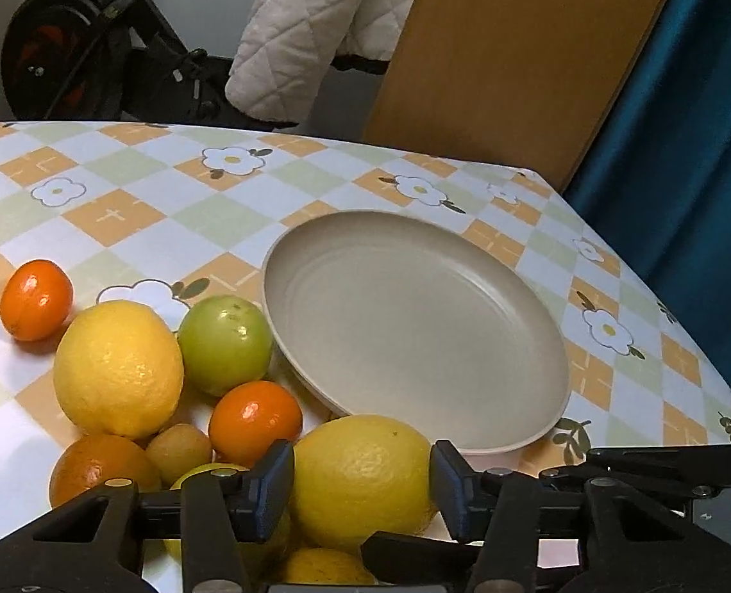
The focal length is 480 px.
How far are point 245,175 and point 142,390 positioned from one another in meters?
0.258

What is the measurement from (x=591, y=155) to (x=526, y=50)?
0.184 m

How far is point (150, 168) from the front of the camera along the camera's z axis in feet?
1.155

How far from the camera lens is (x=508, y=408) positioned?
10.32 inches

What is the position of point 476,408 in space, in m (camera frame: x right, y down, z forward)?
(0.062, 0.062, 0.258)

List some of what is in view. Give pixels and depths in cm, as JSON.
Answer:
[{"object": "empty beige plate", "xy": [415, 322], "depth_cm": 29.8}, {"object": "checked tablecloth", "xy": [49, 194], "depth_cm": 29.1}, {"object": "green fruit", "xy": [226, 341], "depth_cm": 20.0}, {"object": "big yellow lemon", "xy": [363, 482], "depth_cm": 15.1}, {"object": "wooden board", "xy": [524, 34], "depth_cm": 55.3}, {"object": "white quilt", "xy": [319, 15], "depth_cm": 67.4}]

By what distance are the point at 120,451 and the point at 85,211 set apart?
0.702 feet

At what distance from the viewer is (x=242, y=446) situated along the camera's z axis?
179mm

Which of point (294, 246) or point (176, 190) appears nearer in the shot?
point (294, 246)

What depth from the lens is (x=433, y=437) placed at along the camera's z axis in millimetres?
235

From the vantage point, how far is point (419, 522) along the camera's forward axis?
15.4cm

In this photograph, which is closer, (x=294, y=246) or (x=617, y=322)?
(x=294, y=246)

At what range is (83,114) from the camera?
3.341ft

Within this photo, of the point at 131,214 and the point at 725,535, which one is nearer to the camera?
the point at 725,535

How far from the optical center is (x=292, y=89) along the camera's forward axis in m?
0.764

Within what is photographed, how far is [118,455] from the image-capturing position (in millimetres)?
142

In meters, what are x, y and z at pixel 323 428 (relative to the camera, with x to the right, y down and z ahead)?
(-0.015, 0.048, 0.171)

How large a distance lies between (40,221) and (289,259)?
0.581ft
